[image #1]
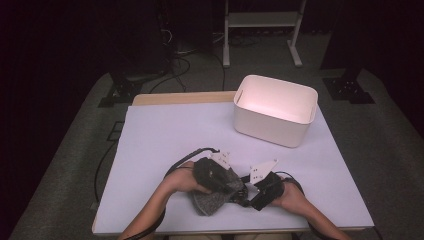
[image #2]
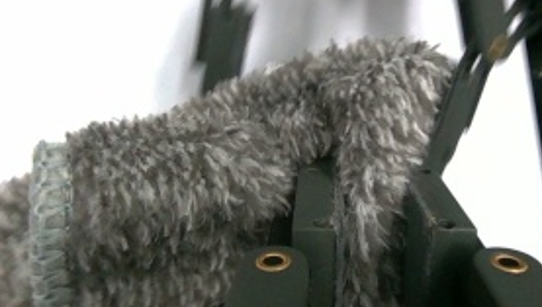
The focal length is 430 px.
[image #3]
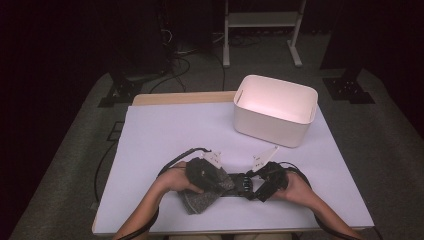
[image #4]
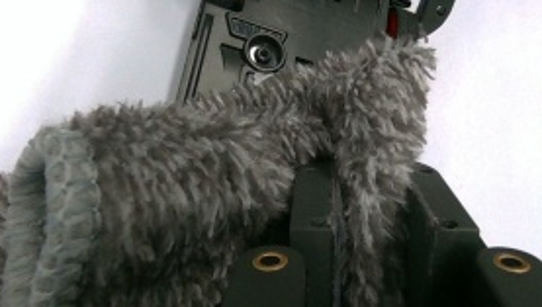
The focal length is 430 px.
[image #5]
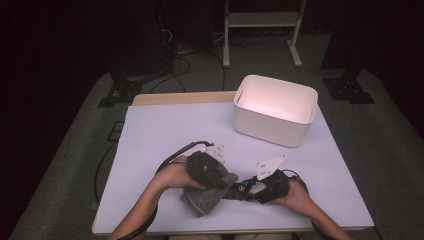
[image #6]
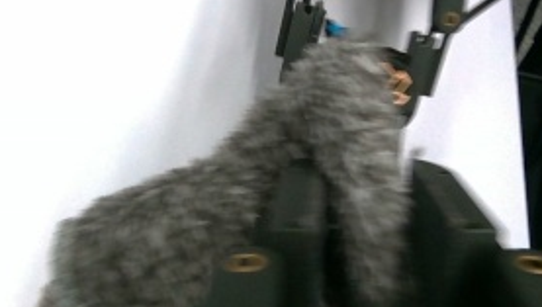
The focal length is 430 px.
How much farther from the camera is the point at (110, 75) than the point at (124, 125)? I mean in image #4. 6.2 cm
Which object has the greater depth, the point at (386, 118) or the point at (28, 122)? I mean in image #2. the point at (28, 122)
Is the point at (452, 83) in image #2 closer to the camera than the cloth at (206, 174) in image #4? no
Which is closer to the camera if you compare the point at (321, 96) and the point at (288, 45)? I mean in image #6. the point at (321, 96)
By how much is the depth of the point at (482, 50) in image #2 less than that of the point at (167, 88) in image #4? 3.0 cm
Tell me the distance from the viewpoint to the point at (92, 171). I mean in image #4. 8.6 cm
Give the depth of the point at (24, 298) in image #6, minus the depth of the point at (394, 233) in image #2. 8.3 cm
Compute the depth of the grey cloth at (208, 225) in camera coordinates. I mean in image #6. 11.7 cm
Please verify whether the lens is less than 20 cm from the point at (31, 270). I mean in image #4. yes
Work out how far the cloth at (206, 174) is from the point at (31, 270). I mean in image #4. 3.9 cm
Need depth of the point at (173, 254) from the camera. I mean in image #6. 11.9 cm
